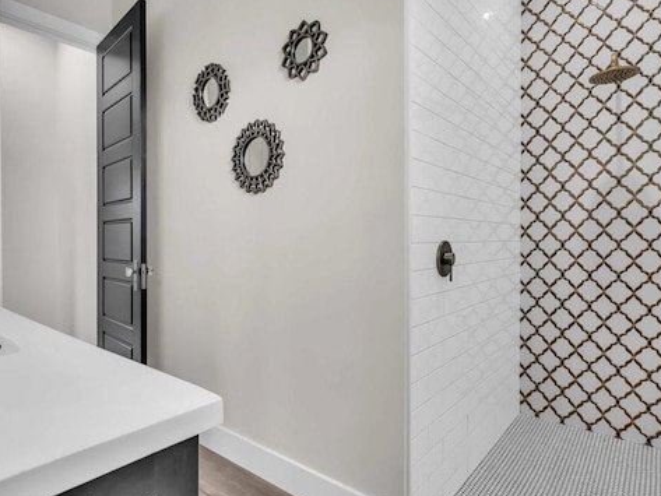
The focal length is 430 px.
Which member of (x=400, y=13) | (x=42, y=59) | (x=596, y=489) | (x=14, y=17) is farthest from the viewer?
(x=42, y=59)

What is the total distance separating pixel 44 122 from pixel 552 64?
3715 mm

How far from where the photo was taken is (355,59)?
1598 millimetres

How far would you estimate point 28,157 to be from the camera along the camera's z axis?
3278mm

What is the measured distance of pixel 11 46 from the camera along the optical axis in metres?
3.20

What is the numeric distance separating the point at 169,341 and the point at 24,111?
243cm

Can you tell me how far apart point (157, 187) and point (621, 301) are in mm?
2552

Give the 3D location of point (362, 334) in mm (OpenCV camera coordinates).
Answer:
(111, 316, 1611)

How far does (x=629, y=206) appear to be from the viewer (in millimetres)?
2303

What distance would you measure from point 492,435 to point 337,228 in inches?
55.2

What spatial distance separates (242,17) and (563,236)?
2.01 metres

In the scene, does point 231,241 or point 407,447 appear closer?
point 407,447

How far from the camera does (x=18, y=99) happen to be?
323 cm

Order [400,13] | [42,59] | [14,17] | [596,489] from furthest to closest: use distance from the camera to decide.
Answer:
[42,59]
[14,17]
[596,489]
[400,13]

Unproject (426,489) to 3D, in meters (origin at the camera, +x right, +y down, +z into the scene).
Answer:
(0.34, 0.87, 1.61)

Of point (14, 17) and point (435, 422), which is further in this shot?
point (14, 17)

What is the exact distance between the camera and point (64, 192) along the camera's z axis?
3508 millimetres

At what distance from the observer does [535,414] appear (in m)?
2.62

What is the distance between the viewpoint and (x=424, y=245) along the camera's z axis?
1.57 metres

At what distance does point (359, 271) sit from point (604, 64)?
1.80 meters

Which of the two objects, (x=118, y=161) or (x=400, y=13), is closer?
(x=400, y=13)

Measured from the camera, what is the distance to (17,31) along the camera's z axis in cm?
318

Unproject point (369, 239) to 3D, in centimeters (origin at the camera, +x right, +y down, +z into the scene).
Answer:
(13, -3, 158)
